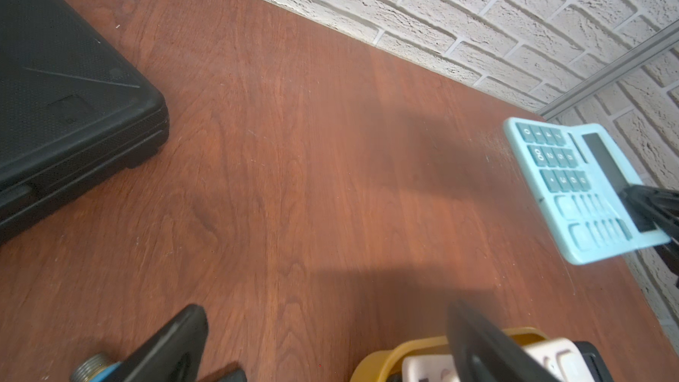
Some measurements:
Prompt: how far sideways is the calculator from the tool tip
Response: right 21 cm

Prompt: Project the fingertip-to-calculator vector onto the approach axis: how long is it?
Response: approx. 13 cm

